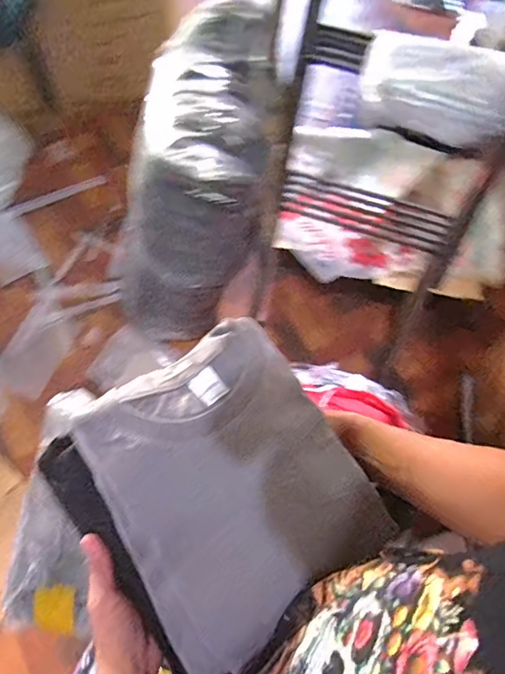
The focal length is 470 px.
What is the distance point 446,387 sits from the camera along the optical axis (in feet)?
4.712

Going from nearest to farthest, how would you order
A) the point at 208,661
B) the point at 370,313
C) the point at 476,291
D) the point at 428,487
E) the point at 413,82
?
the point at 208,661 → the point at 428,487 → the point at 413,82 → the point at 476,291 → the point at 370,313

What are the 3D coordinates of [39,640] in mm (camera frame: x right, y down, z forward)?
(-550, 784, 1180)

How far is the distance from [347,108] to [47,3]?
1.038 meters

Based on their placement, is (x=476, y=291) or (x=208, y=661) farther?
(x=476, y=291)

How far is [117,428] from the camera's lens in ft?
1.354

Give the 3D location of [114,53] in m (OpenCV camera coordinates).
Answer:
(-0.450, -0.923, 1.575)

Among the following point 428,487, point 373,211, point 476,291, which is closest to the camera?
point 428,487

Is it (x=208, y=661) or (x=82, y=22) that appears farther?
(x=82, y=22)

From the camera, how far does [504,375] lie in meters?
1.229

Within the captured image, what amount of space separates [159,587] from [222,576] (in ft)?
0.179

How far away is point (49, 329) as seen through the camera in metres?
1.550

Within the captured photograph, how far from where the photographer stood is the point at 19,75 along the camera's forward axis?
162.2 centimetres

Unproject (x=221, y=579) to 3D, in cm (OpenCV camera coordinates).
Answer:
(-2.7, 21.1, 40.1)

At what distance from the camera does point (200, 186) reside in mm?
857

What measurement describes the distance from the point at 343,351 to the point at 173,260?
677 mm

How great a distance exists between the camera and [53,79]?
1.641m

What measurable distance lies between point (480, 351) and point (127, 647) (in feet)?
4.024

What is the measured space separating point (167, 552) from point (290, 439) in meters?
0.151

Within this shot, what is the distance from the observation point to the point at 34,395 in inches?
57.00

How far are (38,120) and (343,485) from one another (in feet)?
5.866

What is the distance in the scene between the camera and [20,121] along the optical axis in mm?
1714
